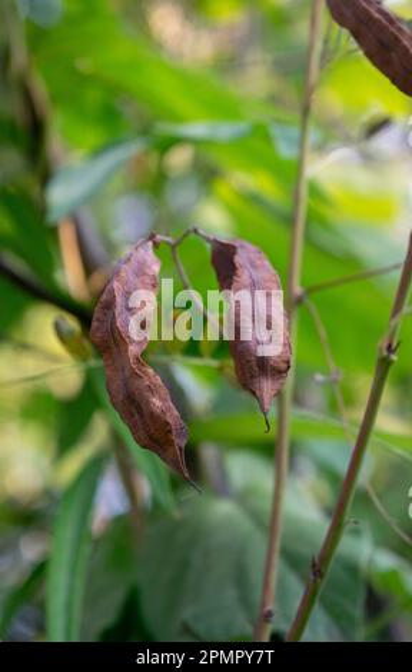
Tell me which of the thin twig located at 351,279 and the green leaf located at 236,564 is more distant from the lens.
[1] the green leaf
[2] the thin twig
1

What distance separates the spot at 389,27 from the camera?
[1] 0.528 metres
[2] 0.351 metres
2

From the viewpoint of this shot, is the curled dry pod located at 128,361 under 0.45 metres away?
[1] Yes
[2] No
1

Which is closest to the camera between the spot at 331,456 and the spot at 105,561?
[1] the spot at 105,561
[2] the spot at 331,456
1

